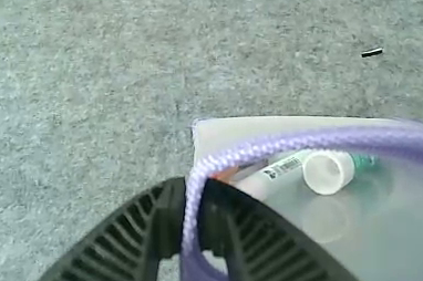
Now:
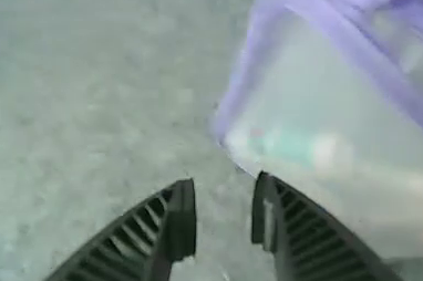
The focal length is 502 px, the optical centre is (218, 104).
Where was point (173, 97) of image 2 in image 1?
[245, 23]
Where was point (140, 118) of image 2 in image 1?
[203, 37]
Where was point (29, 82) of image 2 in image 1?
out of view
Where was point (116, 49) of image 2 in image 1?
out of view
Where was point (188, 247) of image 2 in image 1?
on the gripper
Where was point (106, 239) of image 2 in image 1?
on the gripper
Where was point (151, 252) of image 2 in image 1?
on the gripper
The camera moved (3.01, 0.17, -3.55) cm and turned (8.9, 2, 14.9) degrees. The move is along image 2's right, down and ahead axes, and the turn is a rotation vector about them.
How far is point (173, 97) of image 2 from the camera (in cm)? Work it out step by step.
Match in image 1: (245, 23)
Lens distortion: small
Without the rotation = (245, 23) rotated by (-8.9, -2, -14.9) degrees = (216, 99)
Disparity in x = 216 - 173 = 43 px
Pixels from centre = 216 - 218 = -2 px
Depth = (focal length × move right - pixels from centre × move ahead) / disparity = (502 × 3.01 - (-2) × (-3.55)) / 43 = (1511.02 - 7.1) / 43 = 1503.92 / 43 = 35.0 cm
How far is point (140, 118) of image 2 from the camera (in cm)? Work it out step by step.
Match in image 1: (203, 37)
Lens distortion: small
Without the rotation = (203, 37) rotated by (-8.9, -2, -14.9) degrees = (179, 123)
Disparity in x = 179 - 140 = 39 px
Pixels from centre = 179 - 218 = -39 px
Depth = (focal length × move right - pixels from centre × move ahead) / disparity = (502 × 3.01 - (-39) × (-3.55)) / 39 = (1511.02 - 138.45) / 39 = 1372.57 / 39 = 35.2 cm
